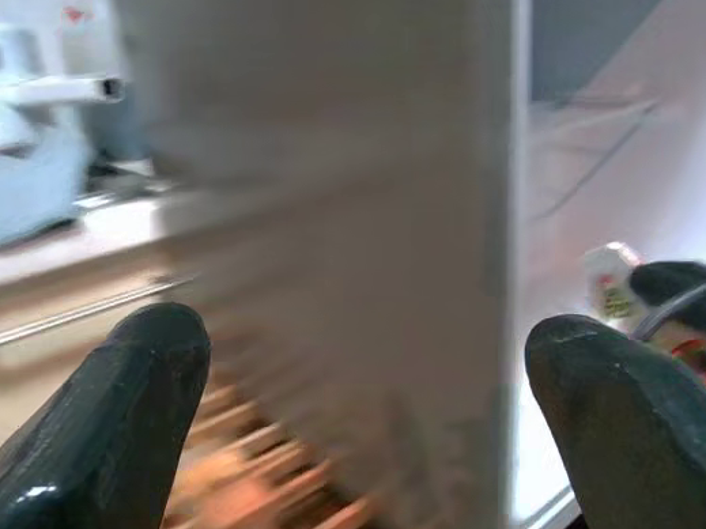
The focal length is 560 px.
Query: What's the camera's distance to the surface at (240, 382), in centimetres? Just the number.
Result: 51.5
Query: What's the camera's distance to the surface at (120, 275), in centimetres? Just the number.
Result: 56.5
Query: What's the camera's distance to the surface at (483, 10), in centimetres? Just the number.
Result: 20.5
Query: What's the camera's distance to the surface at (26, 367), in centimetres? Just the number.
Result: 52.6
Query: What's the camera's distance to the surface at (423, 67), in centimetres? Just the number.
Result: 23.4
Query: What's the camera's distance to the surface at (674, 188), in centimetres? Just the number.
Result: 52.2
Query: Distance of the surface at (703, 172) from camera < 100 centimeters? Return a boolean.
Result: true
